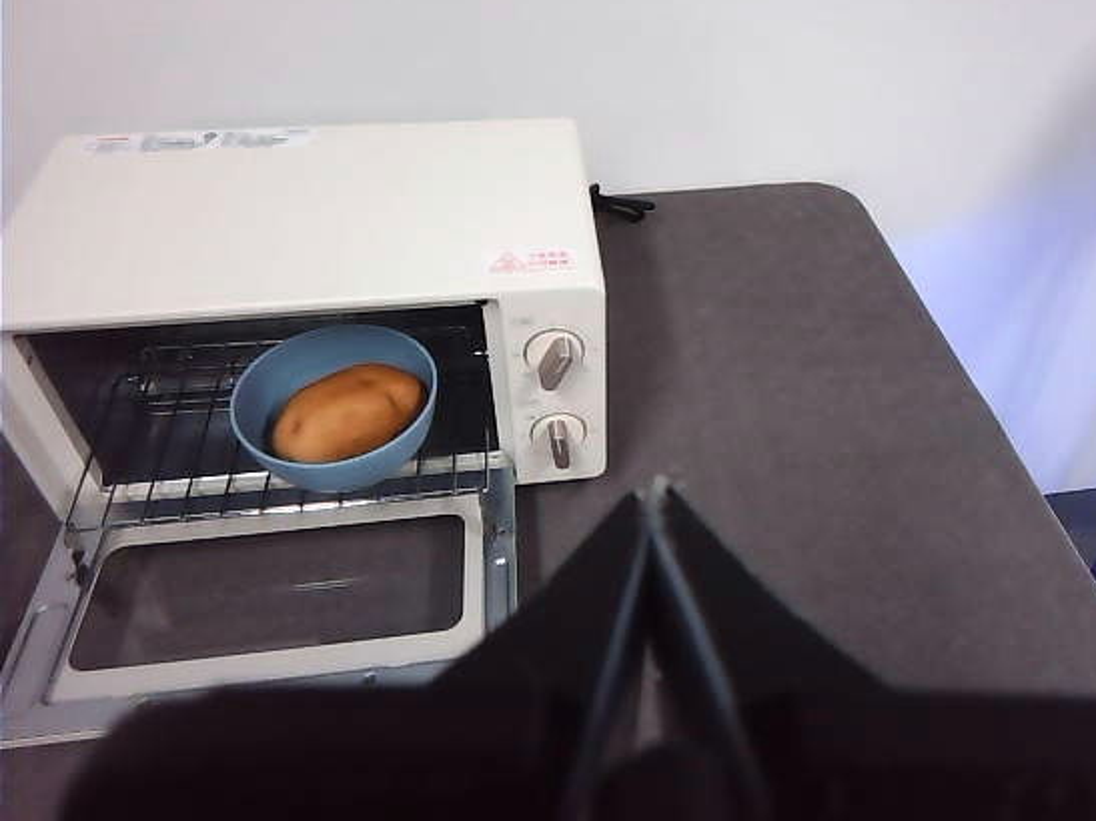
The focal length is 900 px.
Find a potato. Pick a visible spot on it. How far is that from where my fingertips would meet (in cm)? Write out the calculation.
Where the fingertips would meet: at (656, 511), depth ≈ 13.4 cm
Potato: at (351, 411), depth ≈ 55.9 cm
Ahead = object depth - fingertip depth = 55.9 - 13.4 = 42.5 cm
Right of the fingertips ≈ -18.9 cm
Down from the fingertips ≈ 2.0 cm
Straight-line distance = √(ahead² + right² + down²) = √(42.5² + (-18.9)² + 2.0²) = 46.6 cm
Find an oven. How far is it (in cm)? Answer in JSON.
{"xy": [303, 221], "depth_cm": 56.3}
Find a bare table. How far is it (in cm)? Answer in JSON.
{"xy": [802, 423], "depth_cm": 73.7}
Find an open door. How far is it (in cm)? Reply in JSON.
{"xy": [263, 591], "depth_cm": 59.6}
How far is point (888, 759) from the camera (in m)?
0.053
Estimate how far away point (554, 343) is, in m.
0.550
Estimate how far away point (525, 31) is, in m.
0.831
